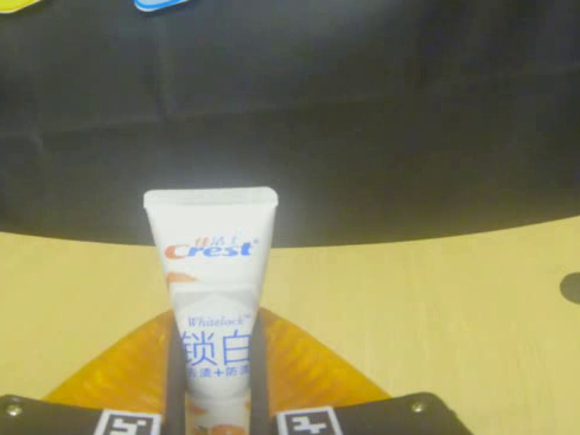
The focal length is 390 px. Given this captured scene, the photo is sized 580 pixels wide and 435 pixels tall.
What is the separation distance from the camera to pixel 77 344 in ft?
1.118

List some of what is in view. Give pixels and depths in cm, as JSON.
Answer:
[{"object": "upright toothpaste", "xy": [214, 296], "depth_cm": 12.3}]

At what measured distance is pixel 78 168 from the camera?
55.2 cm

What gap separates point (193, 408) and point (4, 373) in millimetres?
321

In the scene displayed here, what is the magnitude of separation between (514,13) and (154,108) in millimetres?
487

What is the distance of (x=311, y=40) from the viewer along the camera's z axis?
1.282 feet

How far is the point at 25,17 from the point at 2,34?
0.241ft

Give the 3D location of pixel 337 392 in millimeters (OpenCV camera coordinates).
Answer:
(15, 54, 94)

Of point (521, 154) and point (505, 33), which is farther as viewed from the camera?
point (521, 154)

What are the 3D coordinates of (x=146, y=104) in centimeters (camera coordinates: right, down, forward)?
(-19.3, -17.2, 47.3)

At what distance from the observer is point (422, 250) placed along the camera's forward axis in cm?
43.4

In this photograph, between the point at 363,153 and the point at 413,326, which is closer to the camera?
the point at 413,326

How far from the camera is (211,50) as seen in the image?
1.369ft

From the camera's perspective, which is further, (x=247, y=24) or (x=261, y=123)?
(x=261, y=123)

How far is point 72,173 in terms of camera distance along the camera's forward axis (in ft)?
1.837

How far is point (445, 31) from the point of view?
0.358 meters

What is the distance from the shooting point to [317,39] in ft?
1.277

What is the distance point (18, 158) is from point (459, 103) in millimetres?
726
